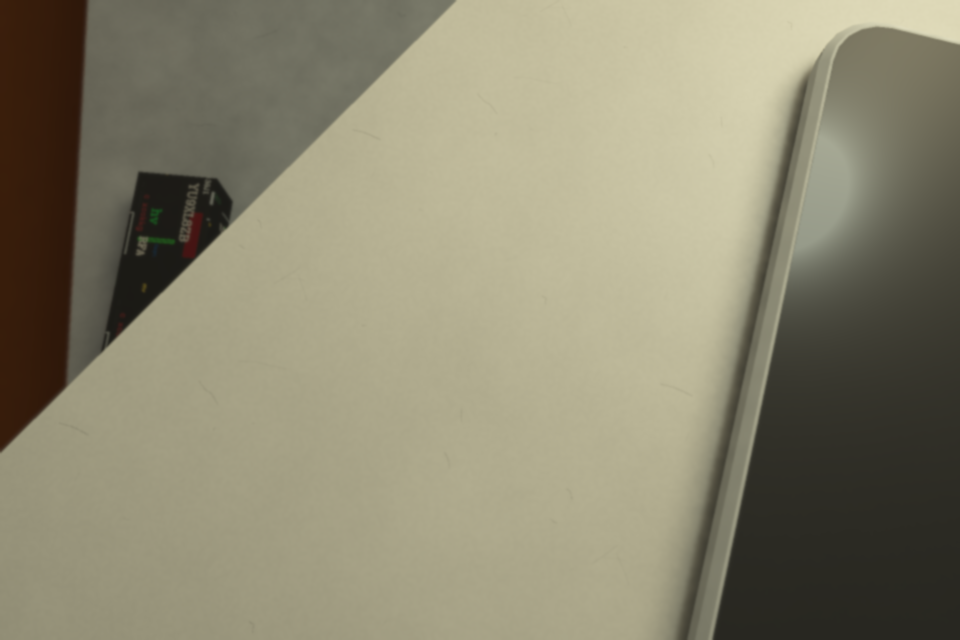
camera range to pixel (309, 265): 15.7 centimeters
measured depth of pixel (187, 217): 50.6 centimeters
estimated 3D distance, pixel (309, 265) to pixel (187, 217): 37.6 centimeters
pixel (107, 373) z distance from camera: 15.2 centimeters
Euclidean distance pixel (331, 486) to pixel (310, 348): 2.3 centimeters
